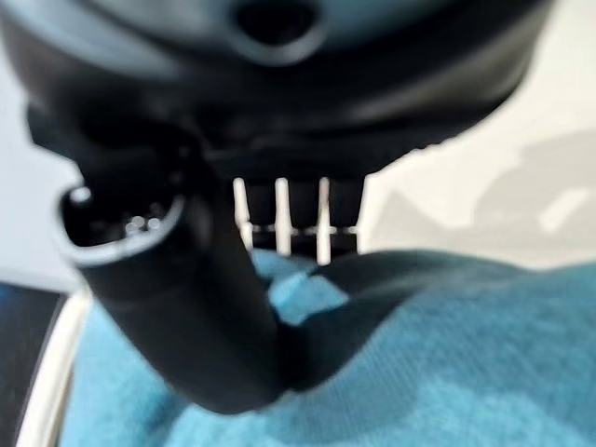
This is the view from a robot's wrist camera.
Report the depth value at the point at (170,284). 0.062 meters
hey which is further back, the point at (417,324) or the point at (588,57) The point at (588,57)
How far back from the lens is the point at (257,298)? 0.081 meters
Distance between the point at (128,175) and the point at (588,57) please 0.437 meters
In three-dimensional space, how far apart are the point at (257,298) and the point at (170,284)? 0.026 meters
Let me check the distance from the point at (218,162) to the point at (417,324). 0.069 meters
Tell me how far into the scene the point at (128,175) sits, measured from the camera. 0.057 meters
How far off is the point at (203,376) from whoever took this picture? 0.078 meters
